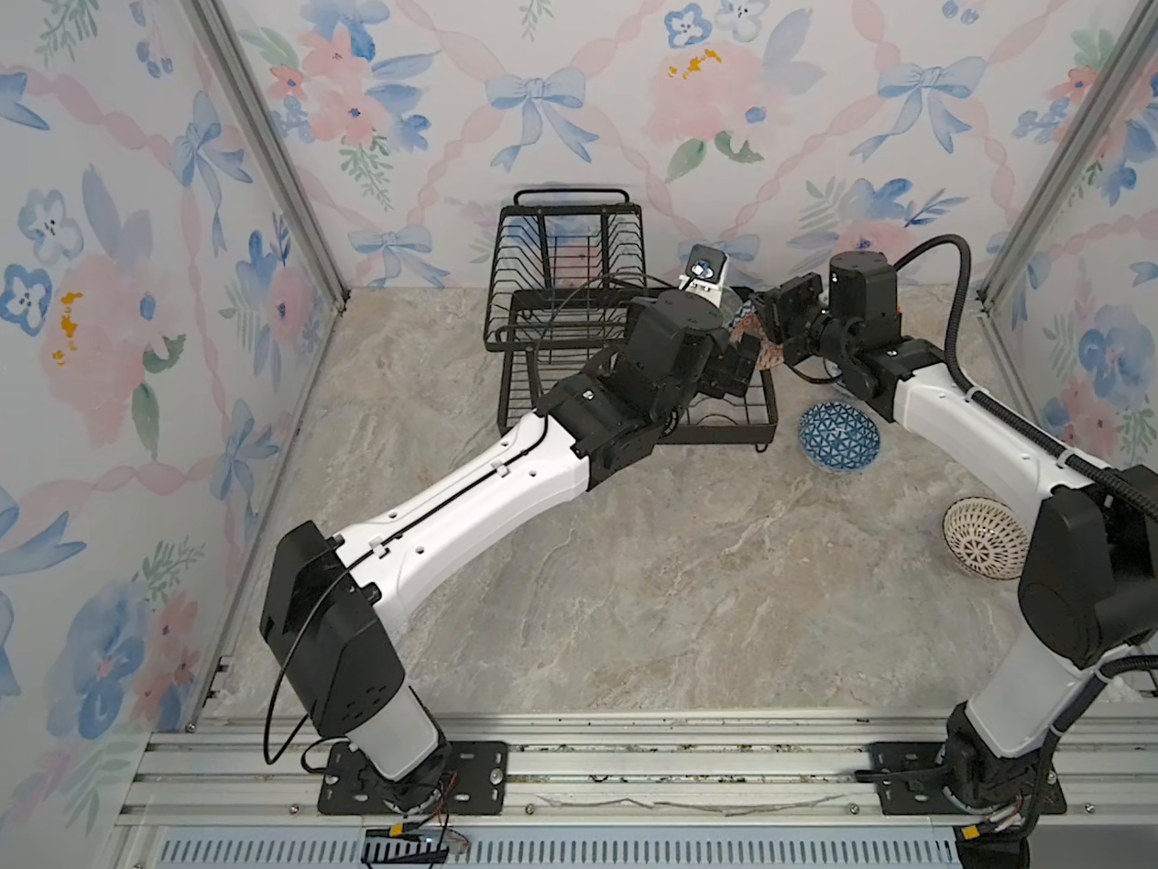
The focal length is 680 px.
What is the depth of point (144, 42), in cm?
77.6
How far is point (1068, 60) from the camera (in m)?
0.931
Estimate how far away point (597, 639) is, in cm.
85.9
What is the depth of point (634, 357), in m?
0.556
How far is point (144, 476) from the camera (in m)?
0.747
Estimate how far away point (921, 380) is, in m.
0.624
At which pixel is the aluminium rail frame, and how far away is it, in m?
(592, 795), 0.753 m
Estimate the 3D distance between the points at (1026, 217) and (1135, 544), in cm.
76.0
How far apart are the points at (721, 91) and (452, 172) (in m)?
0.431
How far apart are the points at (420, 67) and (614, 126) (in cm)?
28.1
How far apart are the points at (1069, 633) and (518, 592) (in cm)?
61.8
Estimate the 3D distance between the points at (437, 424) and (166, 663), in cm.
44.0
